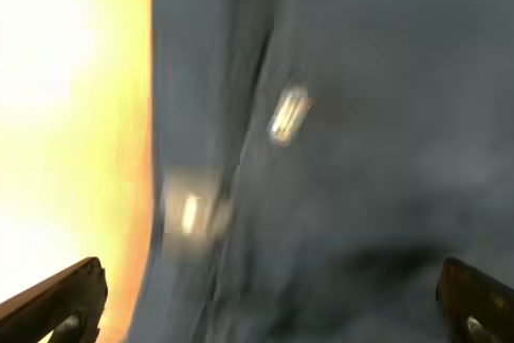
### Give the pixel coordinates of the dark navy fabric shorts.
(412, 121)

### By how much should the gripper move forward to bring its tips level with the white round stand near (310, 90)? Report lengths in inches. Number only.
No white round stand in view

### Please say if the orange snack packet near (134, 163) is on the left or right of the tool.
Orange snack packet not found

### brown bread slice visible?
No

